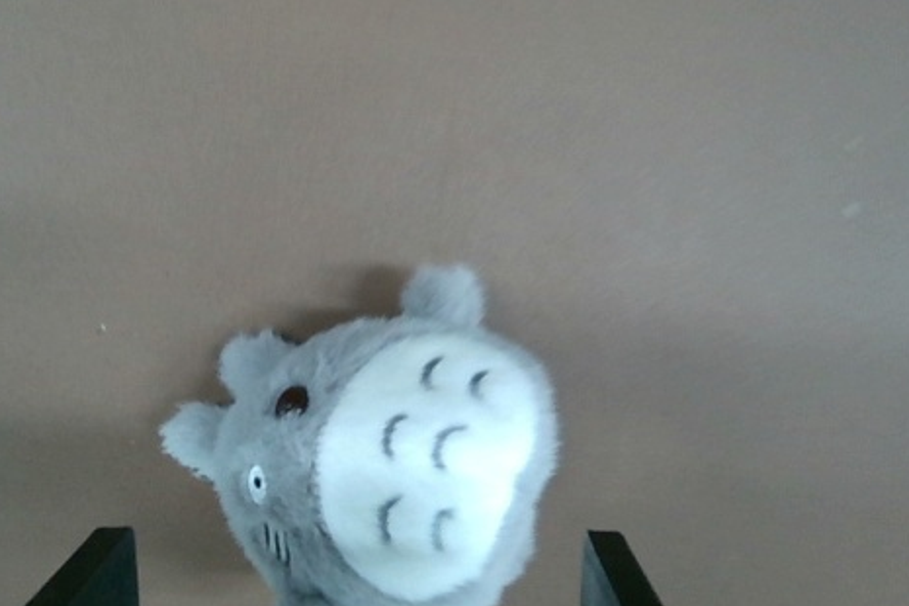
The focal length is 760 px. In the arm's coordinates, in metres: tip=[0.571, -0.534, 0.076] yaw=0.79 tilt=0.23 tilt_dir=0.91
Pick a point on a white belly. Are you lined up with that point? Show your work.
White belly: at (391, 466)
Going straight down, the gripper lands at: (352, 556)
Offset right in the image ≈ 0.010 m
Offset up in the image ≈ 0.021 m
Image right, in the arm's axes = (cos(yaw), sin(yaw)) = (cos(0.79), sin(0.79)) = (0.704, 0.710)
Image up, in the arm's axes = (-sin(yaw), cos(yaw)) = (-0.710, 0.704)
Move = offset right * image right + offset up * image up = 0.010 * (0.704, 0.710) + 0.021 * (-0.710, 0.704) = (-0.008, 0.022) m
New position = tip + move = (0.571, -0.534) + (-0.008, 0.022) = (0.563, -0.512) m
Length of the move = sqrt((-0.008)^2 + 0.022^2) = 0.023 m
Lined up (within 0.02 m)? 0.023 >= 0.02, so no
